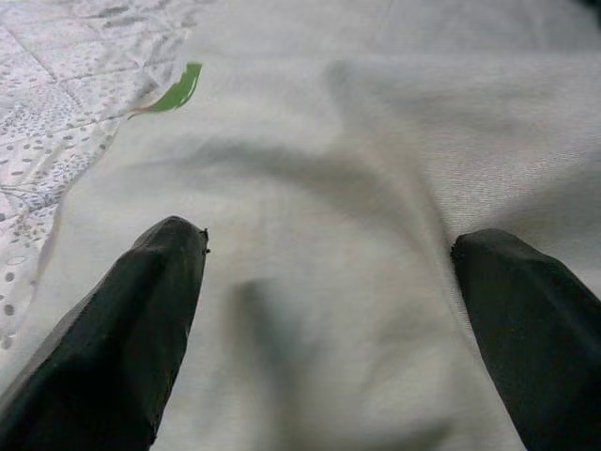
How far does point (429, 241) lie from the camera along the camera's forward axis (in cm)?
10.7

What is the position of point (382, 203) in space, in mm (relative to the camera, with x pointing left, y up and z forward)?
(-23, 6, 107)

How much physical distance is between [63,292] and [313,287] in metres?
0.10

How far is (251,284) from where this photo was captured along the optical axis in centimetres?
12.2

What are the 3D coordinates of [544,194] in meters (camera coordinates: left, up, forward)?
(-0.065, 0.008, 0.102)

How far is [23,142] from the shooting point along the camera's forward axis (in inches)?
10.29

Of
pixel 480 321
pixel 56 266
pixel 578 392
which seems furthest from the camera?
pixel 56 266

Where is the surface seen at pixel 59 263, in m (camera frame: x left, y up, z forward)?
(0.092, -0.015, 0.147)

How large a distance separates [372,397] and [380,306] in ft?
0.07

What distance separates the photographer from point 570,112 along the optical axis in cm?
11.0

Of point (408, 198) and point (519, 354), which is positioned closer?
point (519, 354)

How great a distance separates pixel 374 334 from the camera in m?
0.10

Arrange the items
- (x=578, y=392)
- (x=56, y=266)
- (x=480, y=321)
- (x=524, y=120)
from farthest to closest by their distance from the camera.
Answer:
(x=56, y=266) → (x=524, y=120) → (x=480, y=321) → (x=578, y=392)

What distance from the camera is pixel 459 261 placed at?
0.10 meters

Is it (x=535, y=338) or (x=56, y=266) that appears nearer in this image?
(x=535, y=338)

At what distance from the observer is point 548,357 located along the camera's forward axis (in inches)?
2.62

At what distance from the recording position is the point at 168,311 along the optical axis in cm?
7.5

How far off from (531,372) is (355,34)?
16.3 centimetres

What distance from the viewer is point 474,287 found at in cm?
9.1

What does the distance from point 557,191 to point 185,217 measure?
0.369 feet

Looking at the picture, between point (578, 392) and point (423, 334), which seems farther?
point (423, 334)

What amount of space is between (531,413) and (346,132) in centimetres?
8.4
